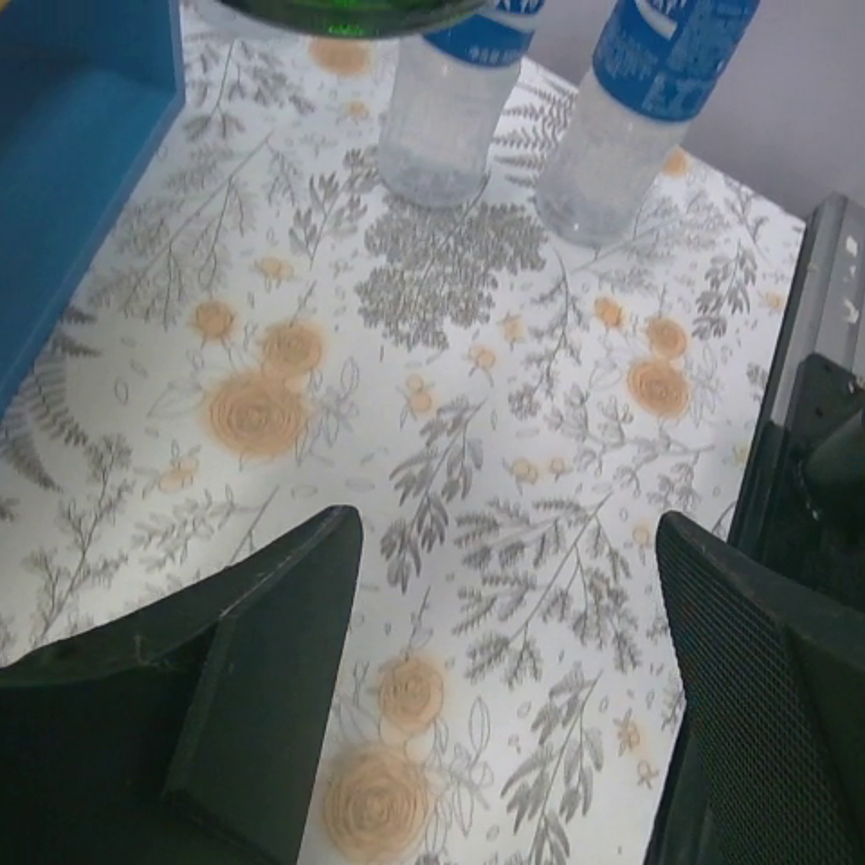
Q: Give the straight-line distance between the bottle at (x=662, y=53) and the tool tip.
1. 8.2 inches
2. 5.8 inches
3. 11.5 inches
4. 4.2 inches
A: 3. 11.5 inches
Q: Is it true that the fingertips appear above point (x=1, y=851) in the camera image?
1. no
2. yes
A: 2. yes
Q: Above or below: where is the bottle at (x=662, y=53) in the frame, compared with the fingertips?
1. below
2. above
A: 2. above
